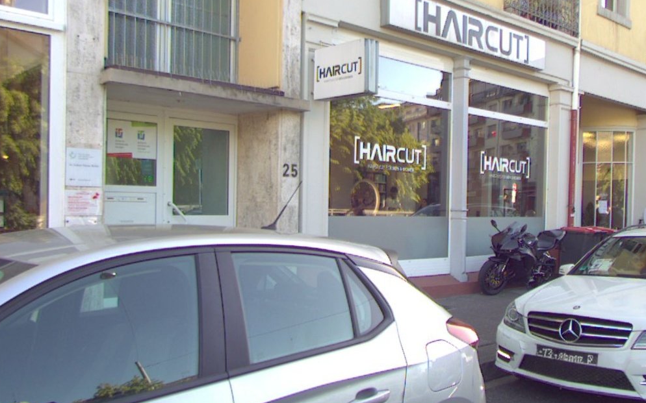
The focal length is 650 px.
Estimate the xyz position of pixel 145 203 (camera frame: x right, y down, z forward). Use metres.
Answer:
(-2.07, 0.02, 7.48)

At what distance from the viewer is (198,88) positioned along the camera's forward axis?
6.70 meters

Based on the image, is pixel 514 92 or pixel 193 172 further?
pixel 514 92

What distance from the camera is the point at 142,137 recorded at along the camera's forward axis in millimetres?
7456

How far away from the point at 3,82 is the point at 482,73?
282 inches

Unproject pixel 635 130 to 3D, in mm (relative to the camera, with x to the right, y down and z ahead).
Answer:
(7531, -1642, 15728)

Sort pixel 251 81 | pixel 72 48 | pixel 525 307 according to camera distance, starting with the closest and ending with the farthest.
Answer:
1. pixel 525 307
2. pixel 72 48
3. pixel 251 81

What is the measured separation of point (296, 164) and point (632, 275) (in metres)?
3.87

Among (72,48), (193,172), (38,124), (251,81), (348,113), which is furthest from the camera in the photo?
(348,113)

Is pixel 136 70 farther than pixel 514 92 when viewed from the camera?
No

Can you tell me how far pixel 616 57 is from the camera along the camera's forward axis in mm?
13369

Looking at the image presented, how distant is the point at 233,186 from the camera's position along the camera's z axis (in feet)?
27.2

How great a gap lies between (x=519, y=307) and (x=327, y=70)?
362 centimetres

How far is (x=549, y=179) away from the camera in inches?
481

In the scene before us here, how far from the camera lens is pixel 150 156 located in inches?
294

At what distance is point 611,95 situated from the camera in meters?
13.6

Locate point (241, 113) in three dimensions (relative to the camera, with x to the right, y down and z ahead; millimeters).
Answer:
(-1053, -1093, 8296)

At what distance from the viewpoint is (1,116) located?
7825mm

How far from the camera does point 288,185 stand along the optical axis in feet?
25.5

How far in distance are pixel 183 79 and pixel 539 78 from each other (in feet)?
25.1

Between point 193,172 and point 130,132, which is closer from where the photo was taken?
point 130,132

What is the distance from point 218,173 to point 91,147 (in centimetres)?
264

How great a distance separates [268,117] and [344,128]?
7.73 m
